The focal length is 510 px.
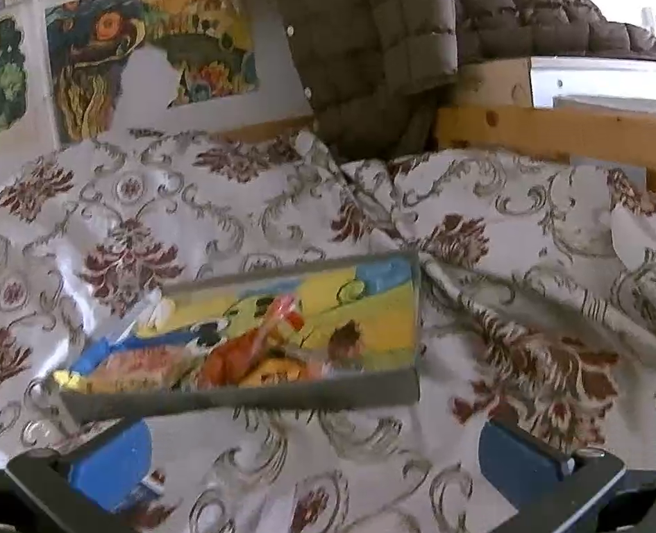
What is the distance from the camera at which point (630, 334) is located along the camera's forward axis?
327 millimetres

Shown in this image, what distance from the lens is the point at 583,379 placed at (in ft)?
1.07

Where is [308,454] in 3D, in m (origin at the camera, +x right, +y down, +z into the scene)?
(-0.014, 0.133, 0.350)

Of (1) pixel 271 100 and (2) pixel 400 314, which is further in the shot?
(1) pixel 271 100

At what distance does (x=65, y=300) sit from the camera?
648 mm

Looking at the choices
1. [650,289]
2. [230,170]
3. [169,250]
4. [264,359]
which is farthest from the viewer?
[230,170]

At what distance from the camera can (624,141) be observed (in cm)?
46.9

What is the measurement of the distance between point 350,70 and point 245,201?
339 mm

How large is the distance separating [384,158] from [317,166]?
131 millimetres

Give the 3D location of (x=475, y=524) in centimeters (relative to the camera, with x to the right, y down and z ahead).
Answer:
(8.5, 14.6, 26.0)

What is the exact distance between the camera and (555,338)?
372 mm

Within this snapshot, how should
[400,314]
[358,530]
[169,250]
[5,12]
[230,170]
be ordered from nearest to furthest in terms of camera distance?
[358,530] < [400,314] < [169,250] < [230,170] < [5,12]

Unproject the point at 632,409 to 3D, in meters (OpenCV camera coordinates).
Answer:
(0.213, 0.096, 0.304)

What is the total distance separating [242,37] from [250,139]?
0.27 metres

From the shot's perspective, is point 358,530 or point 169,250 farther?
point 169,250

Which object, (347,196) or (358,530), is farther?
(347,196)

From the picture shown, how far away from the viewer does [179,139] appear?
3.134 ft

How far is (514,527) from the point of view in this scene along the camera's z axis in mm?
62

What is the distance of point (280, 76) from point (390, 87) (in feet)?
1.75

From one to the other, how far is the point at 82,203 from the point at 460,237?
0.61m

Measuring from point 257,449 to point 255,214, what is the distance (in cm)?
49.1

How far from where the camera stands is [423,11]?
0.75 meters

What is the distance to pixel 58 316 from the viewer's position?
24.99 inches
